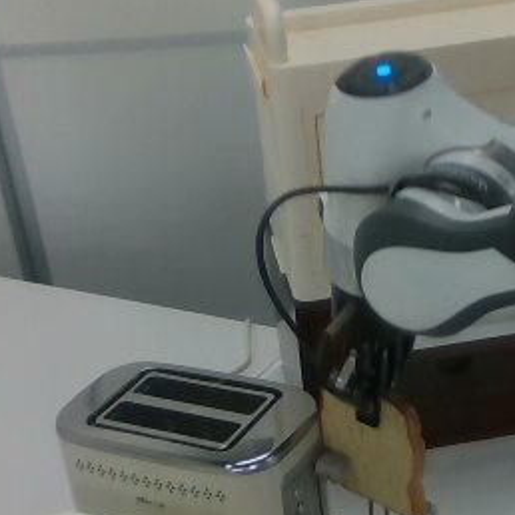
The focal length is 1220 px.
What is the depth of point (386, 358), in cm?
104.2
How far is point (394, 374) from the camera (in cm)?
109.8
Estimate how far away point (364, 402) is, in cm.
105.9
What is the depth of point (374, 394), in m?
1.085
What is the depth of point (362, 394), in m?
1.046
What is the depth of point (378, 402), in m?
1.101
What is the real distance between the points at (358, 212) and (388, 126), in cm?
8.1
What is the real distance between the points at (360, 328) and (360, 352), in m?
0.029
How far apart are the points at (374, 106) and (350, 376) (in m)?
0.258
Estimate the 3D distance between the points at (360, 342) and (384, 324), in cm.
3.1
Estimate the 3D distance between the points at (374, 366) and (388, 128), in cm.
25.1
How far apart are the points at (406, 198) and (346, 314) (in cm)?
19.8
